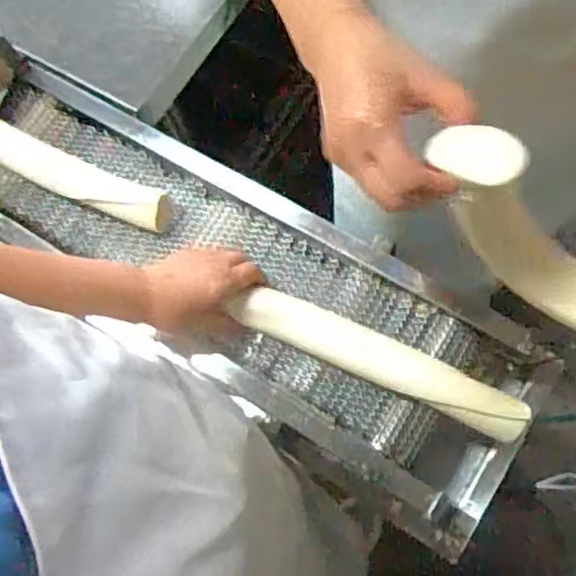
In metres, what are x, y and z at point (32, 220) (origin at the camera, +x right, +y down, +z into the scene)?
(-0.305, -0.080, 0.767)

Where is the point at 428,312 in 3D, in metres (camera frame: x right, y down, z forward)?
(0.151, 0.026, 0.672)

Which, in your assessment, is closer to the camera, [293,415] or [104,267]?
[104,267]

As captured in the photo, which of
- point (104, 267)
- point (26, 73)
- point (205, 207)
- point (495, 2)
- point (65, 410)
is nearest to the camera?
point (65, 410)

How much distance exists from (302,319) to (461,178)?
29.7 centimetres

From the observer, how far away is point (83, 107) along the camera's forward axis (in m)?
0.797

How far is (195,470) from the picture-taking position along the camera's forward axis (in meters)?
0.354

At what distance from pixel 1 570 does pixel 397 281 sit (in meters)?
0.520

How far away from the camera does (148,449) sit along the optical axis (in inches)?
12.99

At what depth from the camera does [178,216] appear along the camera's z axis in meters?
0.743

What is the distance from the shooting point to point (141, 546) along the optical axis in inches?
11.29

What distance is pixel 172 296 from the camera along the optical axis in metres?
0.617

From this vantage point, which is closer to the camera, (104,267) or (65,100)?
(104,267)

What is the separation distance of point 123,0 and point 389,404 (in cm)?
65.5

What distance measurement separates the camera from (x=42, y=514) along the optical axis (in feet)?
0.809

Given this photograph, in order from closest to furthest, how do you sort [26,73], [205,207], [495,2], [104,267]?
[495,2]
[104,267]
[205,207]
[26,73]

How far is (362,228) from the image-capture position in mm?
761

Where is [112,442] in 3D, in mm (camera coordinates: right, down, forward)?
(-83, 73, 305)

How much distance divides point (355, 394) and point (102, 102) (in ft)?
1.573

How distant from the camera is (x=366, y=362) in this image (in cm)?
63.4

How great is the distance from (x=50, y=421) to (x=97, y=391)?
0.044m

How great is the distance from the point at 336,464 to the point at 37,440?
17.70 inches

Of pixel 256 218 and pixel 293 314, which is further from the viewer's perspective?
pixel 256 218
